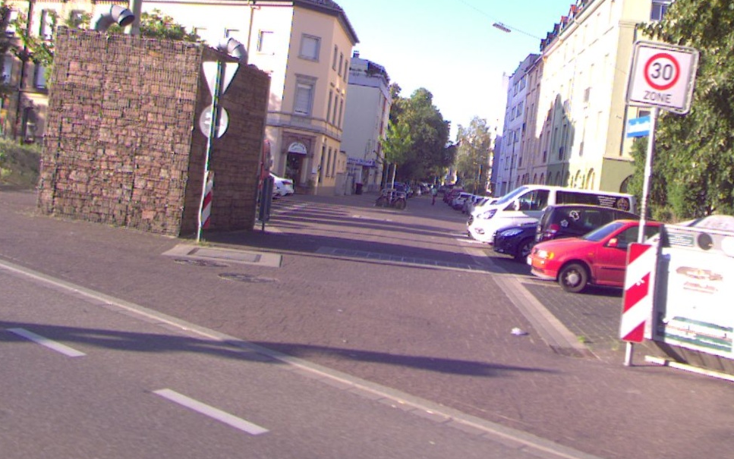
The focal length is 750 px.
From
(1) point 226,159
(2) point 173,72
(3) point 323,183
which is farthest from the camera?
(3) point 323,183

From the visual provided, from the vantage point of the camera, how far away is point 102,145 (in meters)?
15.0

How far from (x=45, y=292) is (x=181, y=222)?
20.8 ft

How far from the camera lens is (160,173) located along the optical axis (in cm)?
1469

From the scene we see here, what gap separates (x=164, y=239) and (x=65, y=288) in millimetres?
5862

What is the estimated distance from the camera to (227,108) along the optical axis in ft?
51.8

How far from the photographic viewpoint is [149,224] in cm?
1480

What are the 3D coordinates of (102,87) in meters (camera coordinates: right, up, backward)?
(-4.90, 2.59, -14.90)

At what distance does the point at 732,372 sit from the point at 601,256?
238 inches

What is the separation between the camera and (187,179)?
14592 mm

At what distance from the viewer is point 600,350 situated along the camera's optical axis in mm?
8292

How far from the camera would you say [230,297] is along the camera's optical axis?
9104 mm

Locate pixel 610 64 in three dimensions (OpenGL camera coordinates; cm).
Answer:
(1368, 889, -4033)

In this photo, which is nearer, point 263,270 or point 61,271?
point 61,271

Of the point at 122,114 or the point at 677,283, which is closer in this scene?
the point at 677,283

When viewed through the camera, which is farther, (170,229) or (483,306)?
(170,229)

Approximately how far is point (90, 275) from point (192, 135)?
17.7ft

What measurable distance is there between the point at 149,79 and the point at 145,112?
0.61 metres

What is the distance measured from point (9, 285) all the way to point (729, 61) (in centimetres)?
1211

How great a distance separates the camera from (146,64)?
48.1 ft

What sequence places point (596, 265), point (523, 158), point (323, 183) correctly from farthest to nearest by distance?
point (523, 158), point (323, 183), point (596, 265)

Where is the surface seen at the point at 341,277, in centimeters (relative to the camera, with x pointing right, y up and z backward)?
(-37, -73, -1228)

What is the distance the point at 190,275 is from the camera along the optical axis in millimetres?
10433
